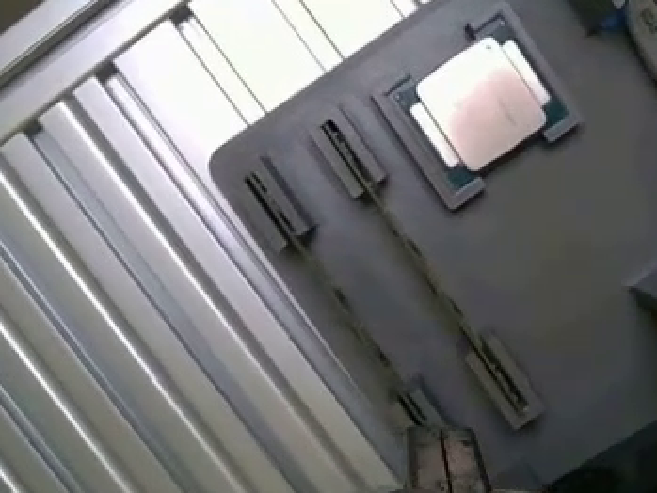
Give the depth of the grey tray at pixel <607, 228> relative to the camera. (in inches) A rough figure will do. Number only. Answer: 12
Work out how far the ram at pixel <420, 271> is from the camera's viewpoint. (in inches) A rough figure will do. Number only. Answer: 12
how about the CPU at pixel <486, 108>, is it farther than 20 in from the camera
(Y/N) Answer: N
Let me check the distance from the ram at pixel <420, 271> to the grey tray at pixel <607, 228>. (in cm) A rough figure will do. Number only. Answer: 8
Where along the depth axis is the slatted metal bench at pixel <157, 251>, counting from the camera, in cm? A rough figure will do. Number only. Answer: 33
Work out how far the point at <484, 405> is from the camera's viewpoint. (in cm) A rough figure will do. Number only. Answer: 30
